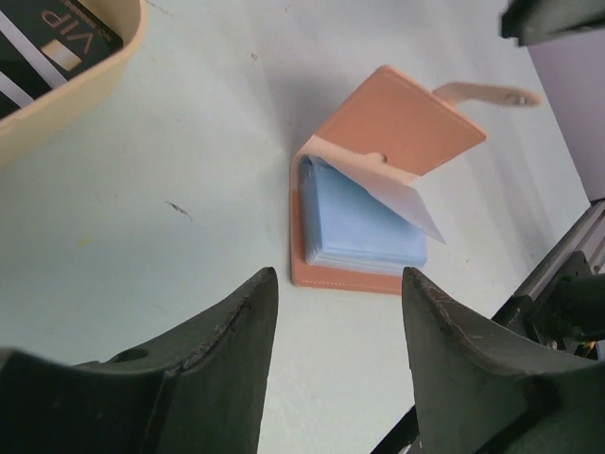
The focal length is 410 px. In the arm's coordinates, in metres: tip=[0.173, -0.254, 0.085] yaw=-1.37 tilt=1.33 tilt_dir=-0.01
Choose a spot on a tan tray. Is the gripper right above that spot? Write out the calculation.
Tan tray: at (27, 127)
Spot straight below the gripper: (237, 307)
Error right in the picture ≈ -0.100 m
Error up in the picture ≈ 0.045 m
Picture right, in the arm's axes = (cos(yaw), sin(yaw)) = (cos(-1.37), sin(-1.37)) = (0.199, -0.980)
Picture up, in the arm's axes = (-sin(yaw), cos(yaw)) = (0.980, 0.199)
Move = error right × picture right + error up × picture up = -0.100 × (0.199, -0.980) + 0.045 × (0.980, 0.199) = (0.024, 0.107) m
Target = tip + move = (0.173, -0.254) + (0.024, 0.107) = (0.197, -0.147) m
Distance to move = √(0.024² + 0.107²) = 0.110 m
Lined up (within 0.02 m)? 0.110 ≥ 0.02, so no
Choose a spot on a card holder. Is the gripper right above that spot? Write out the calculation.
Card holder: at (398, 130)
Spot straight below the gripper: (237, 307)
Error right in the picture ≈ 0.066 m
Error up in the picture ≈ 0.107 m
Picture right, in the arm's axes = (cos(yaw), sin(yaw)) = (cos(-1.37), sin(-1.37)) = (0.199, -0.980)
Picture up, in the arm's axes = (-sin(yaw), cos(yaw)) = (0.980, 0.199)
Move = error right × picture right + error up × picture up = 0.066 × (0.199, -0.980) + 0.107 × (0.980, 0.199) = (0.118, -0.043) m
Target = tip + move = (0.173, -0.254) + (0.118, -0.043) = (0.291, -0.297) m
Distance to move = √(0.118² + (-0.043)²) = 0.126 m
Lined up (within 0.02 m)? 0.126 ≥ 0.02, so no
